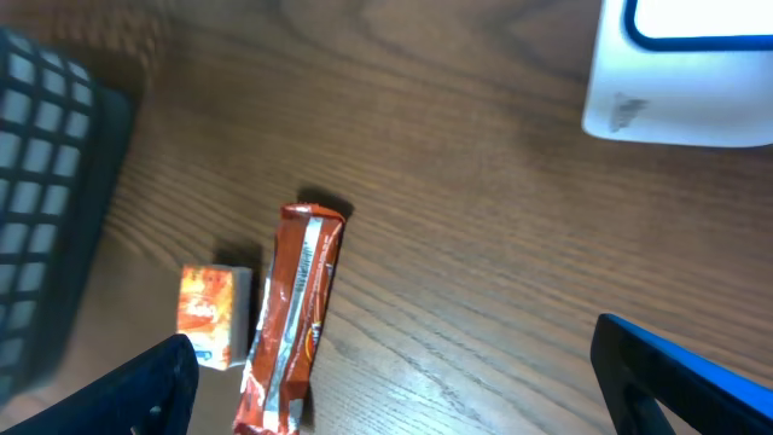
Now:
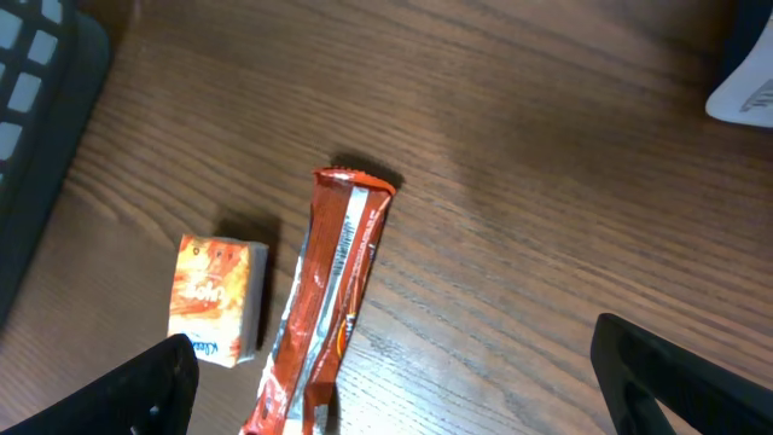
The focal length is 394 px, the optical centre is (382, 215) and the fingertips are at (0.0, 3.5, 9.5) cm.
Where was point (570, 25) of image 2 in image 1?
[480, 66]
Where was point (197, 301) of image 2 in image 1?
[196, 317]
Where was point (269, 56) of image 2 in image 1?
[248, 111]
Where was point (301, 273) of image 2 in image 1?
[269, 291]
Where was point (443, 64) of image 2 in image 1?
[379, 108]
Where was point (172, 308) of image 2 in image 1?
[178, 324]
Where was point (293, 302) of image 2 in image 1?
[265, 315]
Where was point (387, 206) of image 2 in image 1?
[340, 231]
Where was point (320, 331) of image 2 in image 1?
[288, 338]
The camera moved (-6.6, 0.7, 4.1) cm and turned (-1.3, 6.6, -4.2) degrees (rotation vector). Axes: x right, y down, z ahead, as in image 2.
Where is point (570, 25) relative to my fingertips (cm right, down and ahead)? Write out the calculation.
Match in image 1: (480, 66)
Lens distortion: small
With the camera's turn undone = (480, 66) rotated by (1.3, -6.6, 4.2) degrees = (444, 65)
Parallax in x = 444 - 570 = -126 px
Pixels from centre = 444 - 382 = 62 px
Depth = (focal length · move right - pixels from centre · move ahead) / parallax = (394 · (-6.6) - 62 · 4.1) / (-126) = (-2600.4 - 254.2) / (-126) = -2854.6 / (-126) = 22.7 cm
Right of the camera ≈ 10.9 cm
Down from the camera ≈ -11.0 cm
Offset = (right, down, depth) - fingertips = (10.9, -11.0, 22.7) - (0.0, 3.5, 9.5) = (10.9, -14.5, 13.2) cm
Between the fingers? no
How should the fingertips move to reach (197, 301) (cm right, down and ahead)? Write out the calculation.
Match in image 1: (196, 317)
Lens distortion: small
With the camera's turn undone = (196, 317) rotated by (1.3, -6.6, 4.2) degrees = (131, 297)
Parallax in x = 131 - 197 = -66 px
Pixels from centre = 131 - 382 = -251 px
Depth = (focal length · move right - pixels from centre · move ahead) / parallax = (394 · (-6.6) - (-251) · 4.1) / (-66) = (-2600.4 - (-1029.1)) / (-66) = -1571.3 / (-66) = 23.8 cm
Right of the camera = (x - centre x) · depth / focal length = (197 - 382) · 23.8 / 394 = -11.2 cm
Down from the camera = (y - centre y) · depth / focal length = (301 - 215) · 23.8 / 394 = 5.2 cm
Offset = (right, down, depth) - fingertips = (-11.2, 5.2, 23.8) - (0.0, 3.5, 9.5) = (-11.2, 1.7, 14.3) cm
Between the fingers? no
